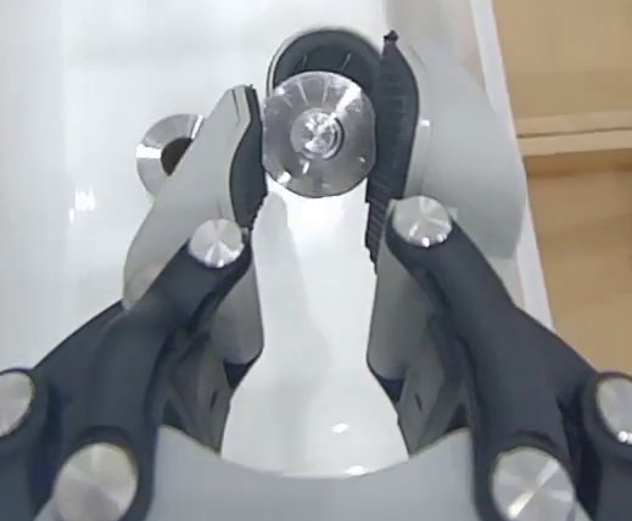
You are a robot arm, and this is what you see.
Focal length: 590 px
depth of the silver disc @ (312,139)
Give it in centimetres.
12.2 centimetres
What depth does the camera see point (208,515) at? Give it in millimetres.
66 millimetres
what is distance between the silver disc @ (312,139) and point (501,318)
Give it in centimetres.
5.8 centimetres
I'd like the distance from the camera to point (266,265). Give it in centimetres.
29.5 centimetres
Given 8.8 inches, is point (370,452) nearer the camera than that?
No
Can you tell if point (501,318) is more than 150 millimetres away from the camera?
No
